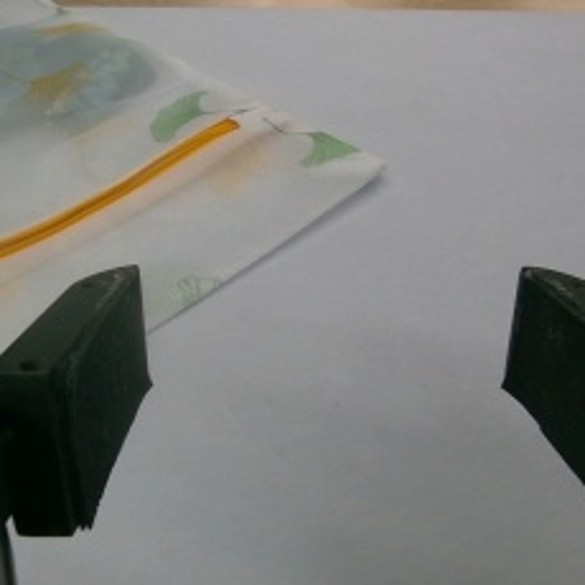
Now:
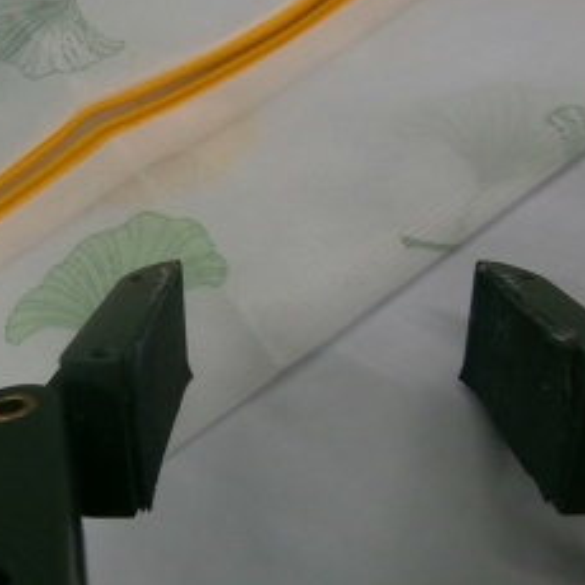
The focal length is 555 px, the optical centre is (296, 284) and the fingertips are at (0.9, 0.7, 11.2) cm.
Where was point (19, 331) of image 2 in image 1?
out of view
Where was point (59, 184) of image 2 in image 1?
out of view
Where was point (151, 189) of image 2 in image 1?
out of view
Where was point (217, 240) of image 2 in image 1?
out of view
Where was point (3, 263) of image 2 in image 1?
out of view
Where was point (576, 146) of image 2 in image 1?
[190, 299]
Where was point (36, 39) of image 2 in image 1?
out of view
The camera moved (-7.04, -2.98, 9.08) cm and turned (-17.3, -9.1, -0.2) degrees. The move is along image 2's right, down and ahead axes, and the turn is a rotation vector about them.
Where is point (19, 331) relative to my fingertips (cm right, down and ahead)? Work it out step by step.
Same point in image 1: out of view, so can't triangulate
Depth by eye ≈ 13.6 cm
Right of the camera = (x − centre x) × depth / focal length = (19 − 296) × 13.6 / 555 = -6.8 cm
Down from the camera = (y − centre y) × depth / focal length = (331 − 284) × 13.6 / 555 = 1.2 cm
From the fingertips = (right, down, depth) − fingertips = (-6.8, 1.2, 13.6) − (0.9, 0.7, 11.2) = (-7.7, 0.5, 2.4) cm
Between the fingers? no
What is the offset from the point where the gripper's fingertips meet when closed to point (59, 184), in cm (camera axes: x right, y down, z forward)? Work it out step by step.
Same point in image 1: out of view, so can't triangulate
Depth by eye ≈ 15.4 cm
Right of the camera = (x − centre x) × depth / focal length = (59 − 296) × 15.4 / 555 = -6.6 cm
Down from the camera = (y − centre y) × depth / focal length = (184 − 284) × 15.4 / 555 = -2.8 cm
From the fingertips = (right, down, depth) − fingertips = (-6.6, -2.8, 15.4) − (0.9, 0.7, 11.2) = (-7.5, -3.5, 4.2) cm
Between the fingers? no
